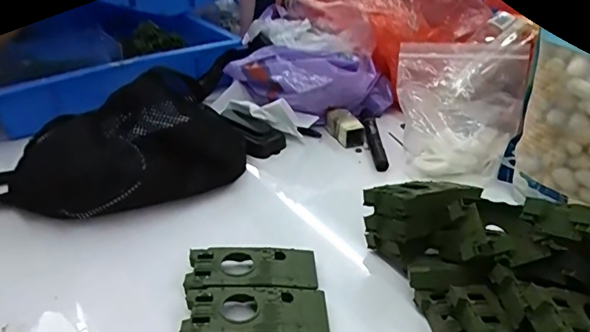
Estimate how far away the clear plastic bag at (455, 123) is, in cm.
57.4
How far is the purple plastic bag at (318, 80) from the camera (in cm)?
64.3
